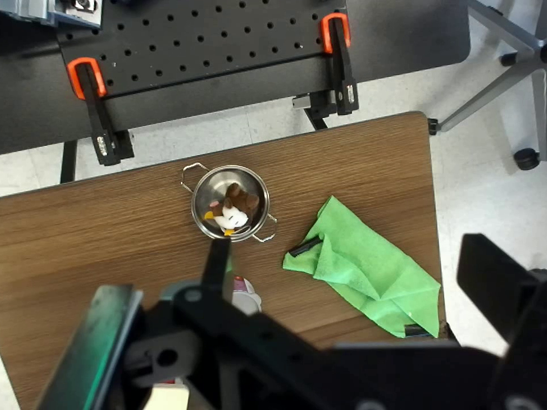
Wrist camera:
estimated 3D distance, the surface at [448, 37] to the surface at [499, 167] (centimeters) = 108
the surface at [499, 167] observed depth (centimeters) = 147
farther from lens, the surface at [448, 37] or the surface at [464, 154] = surface at [464, 154]
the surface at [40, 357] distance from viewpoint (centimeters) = 57
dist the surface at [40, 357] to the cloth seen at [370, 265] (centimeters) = 47
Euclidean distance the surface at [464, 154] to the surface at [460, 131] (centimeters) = 8
